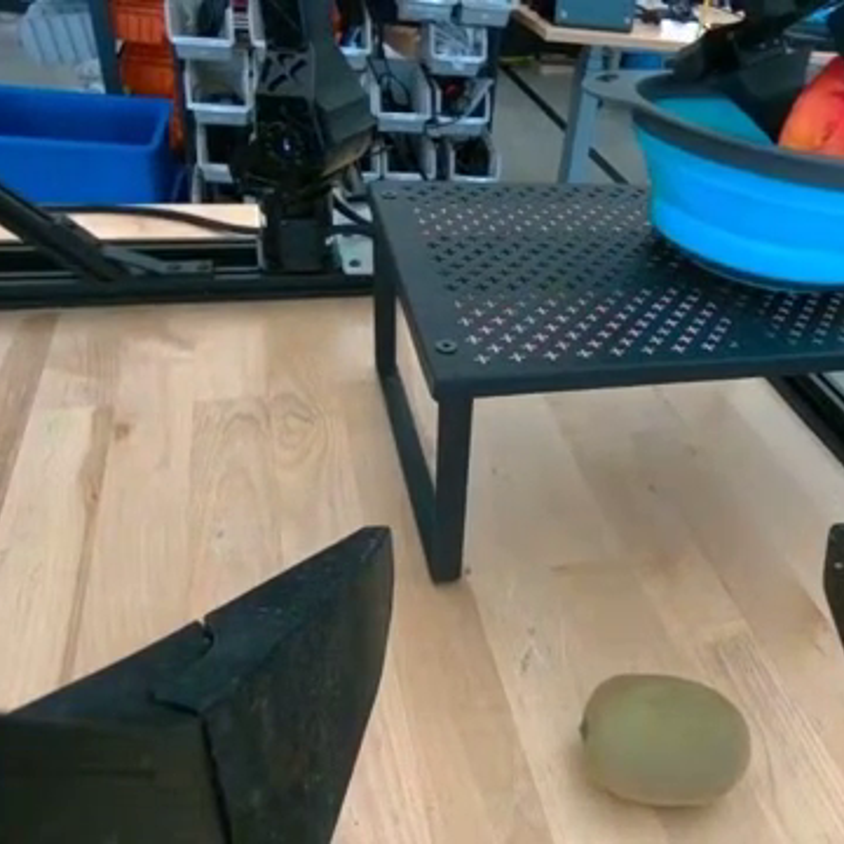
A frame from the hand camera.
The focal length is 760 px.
The blue bowl at <793, 219> should sit in the middle of the final image. Trimming is not allowed, only adding canvas: which side, left or right?
right
Which side edge of the image, right or left, would the pale green oval fruit at <662, 727> reach first if pushed sideways along the shortest route out?
right
If only the gripper can be moved, which way, right or left, should it go in the camera image to line up with the pale green oval fruit at <662, 727>?
right
Turning the picture 90 degrees anticlockwise into portrait, which half would hold the blue bowl at <793, 219>, the top or bottom?
top
